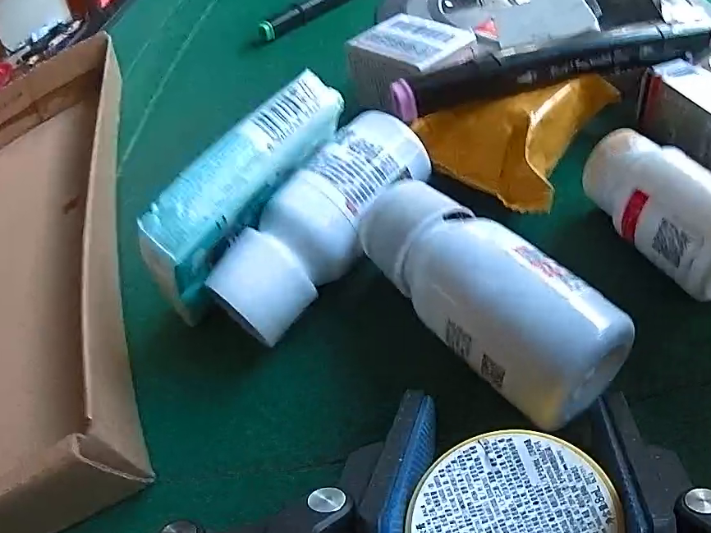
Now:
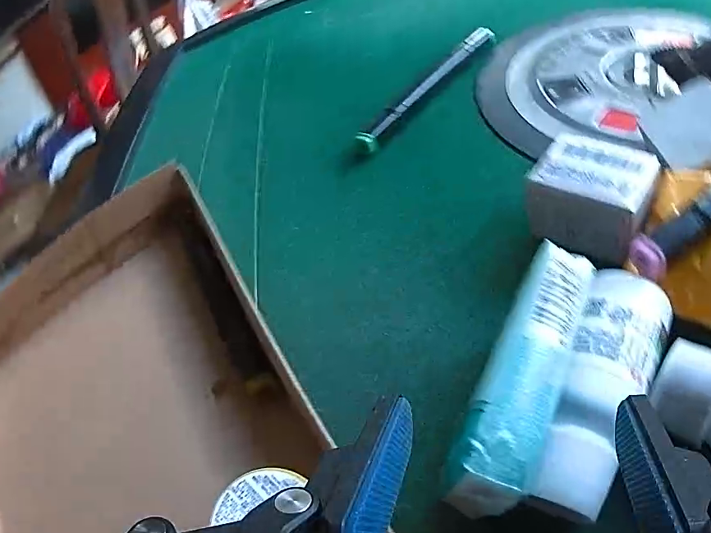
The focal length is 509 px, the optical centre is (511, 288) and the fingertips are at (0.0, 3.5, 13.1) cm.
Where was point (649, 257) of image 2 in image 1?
[399, 96]
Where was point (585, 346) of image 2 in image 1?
[313, 166]
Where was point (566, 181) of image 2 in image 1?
[378, 45]
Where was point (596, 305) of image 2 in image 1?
[343, 135]
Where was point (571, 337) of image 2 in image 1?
[286, 149]
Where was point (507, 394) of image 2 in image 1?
[198, 174]
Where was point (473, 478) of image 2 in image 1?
[143, 237]
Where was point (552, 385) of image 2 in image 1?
[244, 179]
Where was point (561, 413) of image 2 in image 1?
[263, 218]
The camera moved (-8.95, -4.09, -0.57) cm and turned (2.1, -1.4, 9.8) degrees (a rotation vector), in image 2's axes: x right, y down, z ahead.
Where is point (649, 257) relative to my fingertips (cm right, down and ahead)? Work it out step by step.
In image 1: (399, 96)
Lens distortion: noticeable, but triangulation still works here
With the camera's turn undone = (399, 96) rotated by (-2.1, 1.4, -9.8) degrees = (384, 138)
Parallax in x = 384 − 649 = -265 px
Pixels from centre = 384 − 511 = -127 px
Depth = (focal length × move right − pixels from centre × move ahead) / parallax = (509 × (-8.95) − (-127) × (-0.57)) / (-265) = (-4555.55 − 72.39) / (-265) = -4627.94 / (-265) = 17.5 cm
Right of the camera ≈ 4.9 cm
Down from the camera ≈ -1.1 cm
From the fingertips = (right, down, depth) − fingertips = (4.9, -1.1, 17.5) − (0.0, 3.5, 13.1) = (4.9, -4.6, 4.4) cm
If I closed now, would that point be between the fingertips? no
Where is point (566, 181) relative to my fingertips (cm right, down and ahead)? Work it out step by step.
In image 1: (378, 45)
Lens distortion: too large to triangulate
Depth by eye ≈ 20.1 cm
Right of the camera = (x − centre x) × depth / focal length = (566 − 511) × 20.1 / 509 = 2.2 cm
Down from the camera = (y − centre y) × depth / focal length = (181 − 288) × 20.1 / 509 = -4.2 cm
From the fingertips = (right, down, depth) − fingertips = (2.2, -4.2, 20.1) − (0.0, 3.5, 13.1) = (2.2, -7.7, 7.0) cm
If I closed now, would that point be between the fingertips? no
